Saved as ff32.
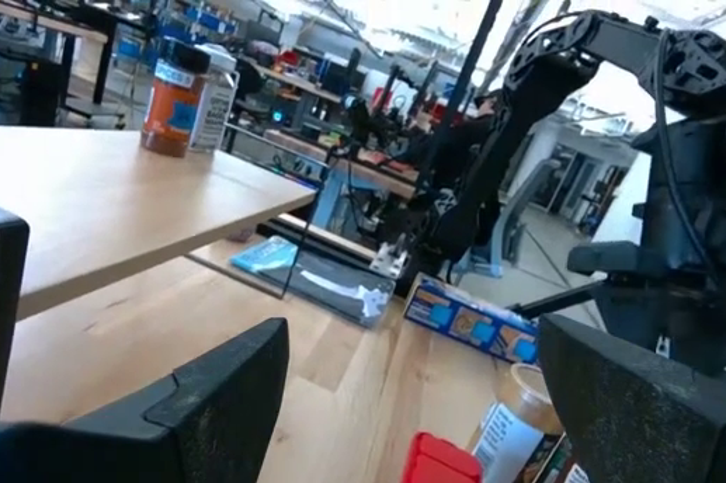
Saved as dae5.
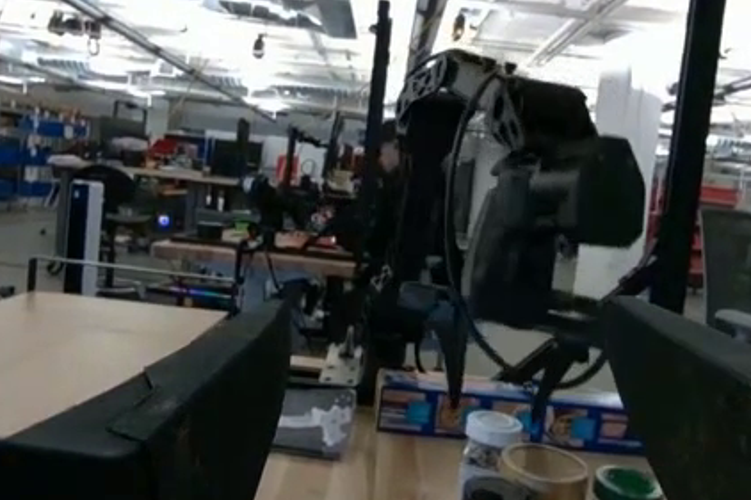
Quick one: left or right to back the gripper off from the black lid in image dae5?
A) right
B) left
B) left
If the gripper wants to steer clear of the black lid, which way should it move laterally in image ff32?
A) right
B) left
A) right
